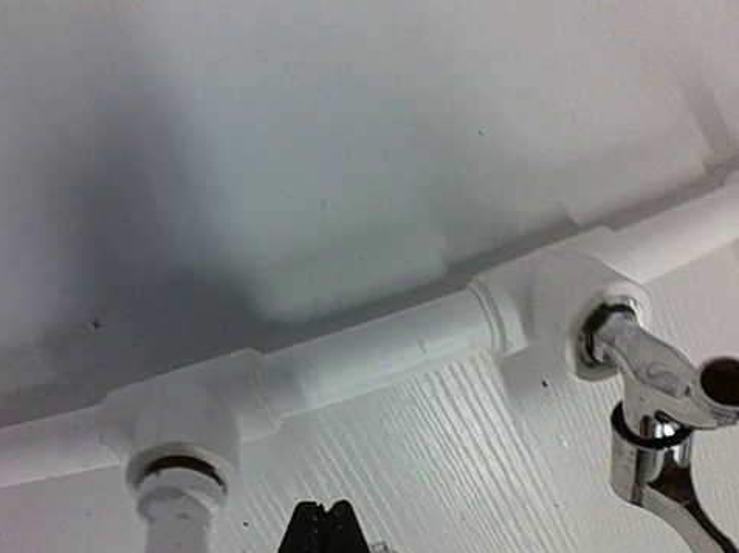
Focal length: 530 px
[request] How far is point [388, 197] from where the picture was taken?
[reply] Estimated at 21.5 cm.
[request] I want to know how far point [535, 535] is from point [194, 253].
[reply] The distance is about 19.8 cm.
[request] distance from camera to point [211, 237]?
[reply] It's 20.7 cm away.
[request] Is point [535, 535] nearer than 44 cm to the camera or not? Return a boolean.
[reply] True
[request] Camera-to-point [194, 253] range?
[reply] The depth is 20.7 cm.
[request] What's the depth of point [19, 61] in this frame?
[reply] It's 19.9 cm away.
[request] i need the depth for point [199, 34]
[reply] It's roughly 20.8 cm from the lens.
[request] depth of point [552, 309]
[reply] The depth is 17.3 cm.
